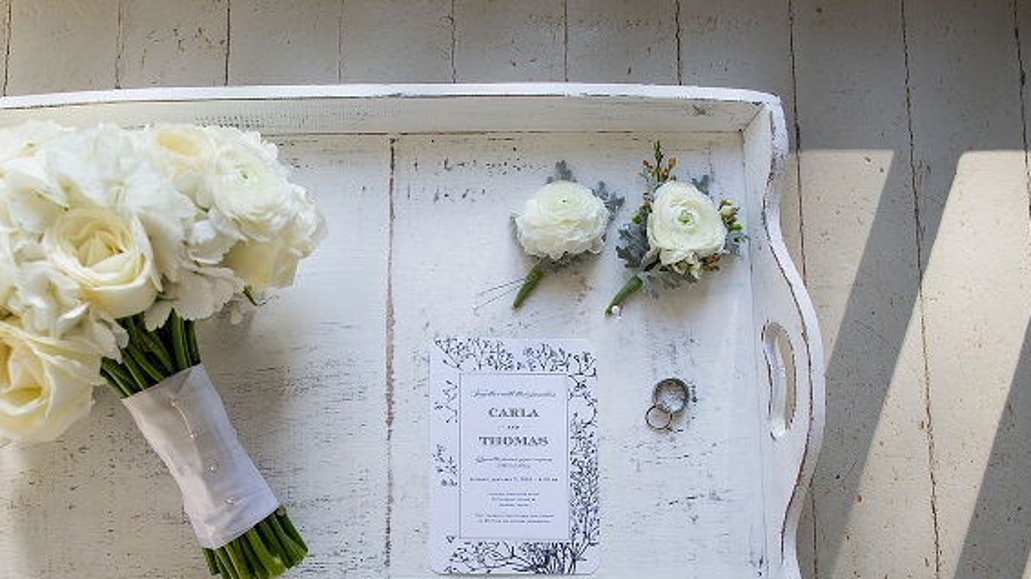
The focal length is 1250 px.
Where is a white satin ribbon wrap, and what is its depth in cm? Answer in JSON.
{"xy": [203, 456], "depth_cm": 89.6}
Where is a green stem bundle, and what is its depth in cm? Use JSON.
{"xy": [157, 368], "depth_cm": 87.6}
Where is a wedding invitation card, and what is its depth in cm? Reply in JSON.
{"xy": [512, 456], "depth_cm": 96.0}
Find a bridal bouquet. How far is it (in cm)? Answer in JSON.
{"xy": [104, 304], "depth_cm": 76.9}
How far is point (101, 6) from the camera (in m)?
1.10
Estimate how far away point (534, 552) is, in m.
0.95
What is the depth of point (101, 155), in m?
0.78
